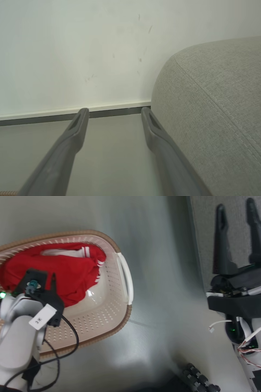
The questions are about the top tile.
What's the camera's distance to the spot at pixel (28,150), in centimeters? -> 47.4 centimeters
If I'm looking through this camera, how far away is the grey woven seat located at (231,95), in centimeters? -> 16.8 centimeters
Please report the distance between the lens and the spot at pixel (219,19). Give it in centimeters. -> 40.8 centimeters
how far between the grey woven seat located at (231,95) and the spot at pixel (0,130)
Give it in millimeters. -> 868 millimeters
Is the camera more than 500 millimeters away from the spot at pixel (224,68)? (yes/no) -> No
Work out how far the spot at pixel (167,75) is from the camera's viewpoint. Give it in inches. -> 11.5 inches
